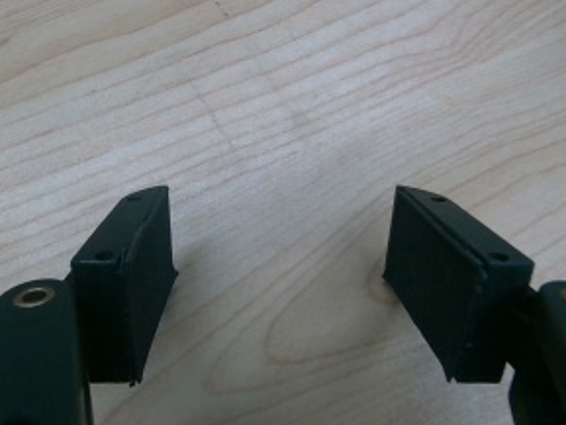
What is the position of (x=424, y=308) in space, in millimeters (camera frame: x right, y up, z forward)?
(27, -18, 83)

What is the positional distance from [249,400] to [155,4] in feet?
0.428

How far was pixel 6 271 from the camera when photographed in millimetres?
105

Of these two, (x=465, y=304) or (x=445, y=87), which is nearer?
(x=465, y=304)

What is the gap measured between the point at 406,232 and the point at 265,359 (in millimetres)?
44

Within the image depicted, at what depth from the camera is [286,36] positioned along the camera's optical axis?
141 millimetres

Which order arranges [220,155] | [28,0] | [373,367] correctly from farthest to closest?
[28,0], [220,155], [373,367]

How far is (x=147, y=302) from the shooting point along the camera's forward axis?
0.076m

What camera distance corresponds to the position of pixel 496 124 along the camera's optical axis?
0.428 feet

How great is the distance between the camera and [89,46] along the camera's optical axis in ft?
0.448

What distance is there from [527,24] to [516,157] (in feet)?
0.175

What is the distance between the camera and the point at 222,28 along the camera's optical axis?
14.1 centimetres

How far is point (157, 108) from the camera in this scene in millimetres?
128

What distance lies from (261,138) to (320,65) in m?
0.033

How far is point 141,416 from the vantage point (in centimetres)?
9.4

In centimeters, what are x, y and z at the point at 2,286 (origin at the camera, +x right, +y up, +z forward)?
(-7.3, -1.9, 10.4)

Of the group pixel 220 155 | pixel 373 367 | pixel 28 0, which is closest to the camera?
pixel 373 367

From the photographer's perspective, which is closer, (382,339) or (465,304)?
(465,304)

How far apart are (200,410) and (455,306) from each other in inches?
2.36

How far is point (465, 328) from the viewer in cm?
7.1

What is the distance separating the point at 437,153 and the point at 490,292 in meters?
0.065

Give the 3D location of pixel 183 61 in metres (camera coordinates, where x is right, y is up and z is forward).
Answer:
(-0.032, 0.049, 0.135)
